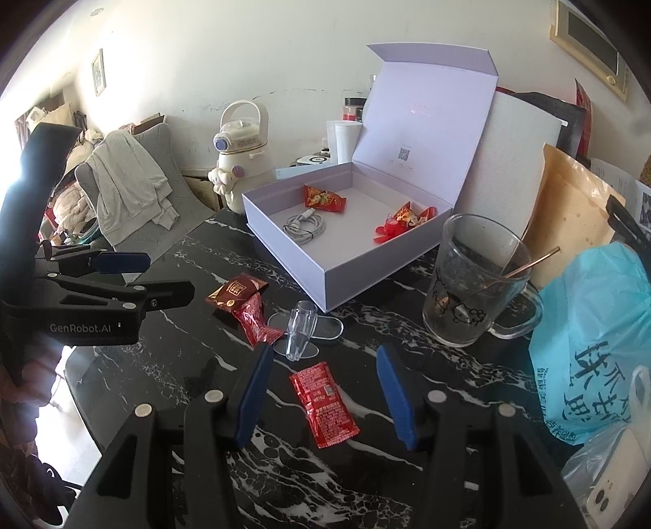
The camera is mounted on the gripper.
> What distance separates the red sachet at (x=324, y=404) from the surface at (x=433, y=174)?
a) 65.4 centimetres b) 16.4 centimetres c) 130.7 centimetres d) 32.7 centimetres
d) 32.7 centimetres
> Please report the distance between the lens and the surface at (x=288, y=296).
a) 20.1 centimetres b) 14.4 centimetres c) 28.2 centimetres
c) 28.2 centimetres
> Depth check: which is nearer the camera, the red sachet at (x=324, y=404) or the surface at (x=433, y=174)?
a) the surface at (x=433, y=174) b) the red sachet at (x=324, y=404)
b) the red sachet at (x=324, y=404)
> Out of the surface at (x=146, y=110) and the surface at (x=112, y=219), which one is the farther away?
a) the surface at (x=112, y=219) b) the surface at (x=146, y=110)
b) the surface at (x=146, y=110)
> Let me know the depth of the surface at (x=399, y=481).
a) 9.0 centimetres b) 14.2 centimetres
b) 14.2 centimetres
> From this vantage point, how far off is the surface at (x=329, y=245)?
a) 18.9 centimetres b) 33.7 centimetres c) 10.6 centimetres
b) 33.7 centimetres
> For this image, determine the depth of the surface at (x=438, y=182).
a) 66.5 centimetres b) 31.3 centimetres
b) 31.3 centimetres
